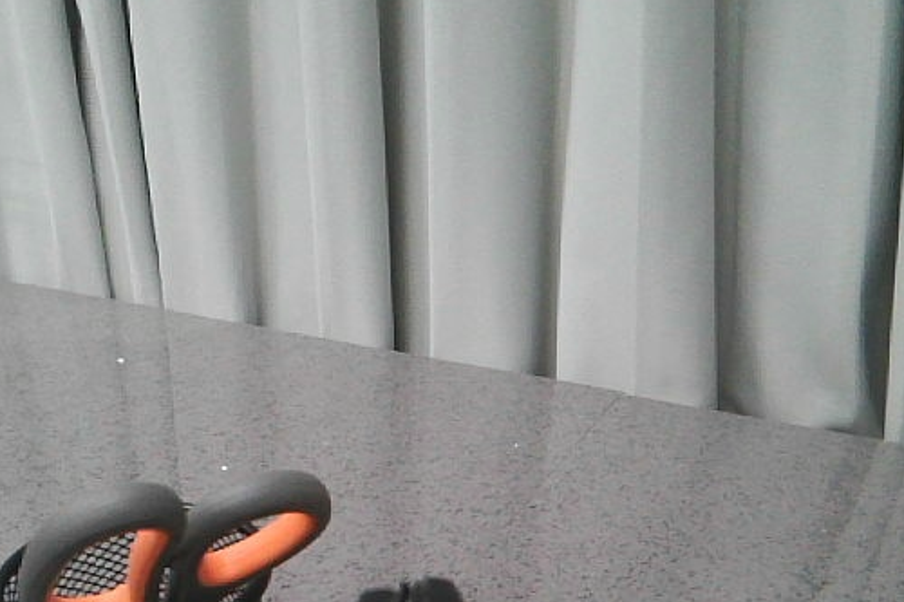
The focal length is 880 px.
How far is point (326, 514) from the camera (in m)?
0.251
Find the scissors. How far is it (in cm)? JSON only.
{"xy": [93, 568], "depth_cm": 33.2}
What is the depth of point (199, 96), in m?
0.804
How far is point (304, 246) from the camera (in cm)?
83.3
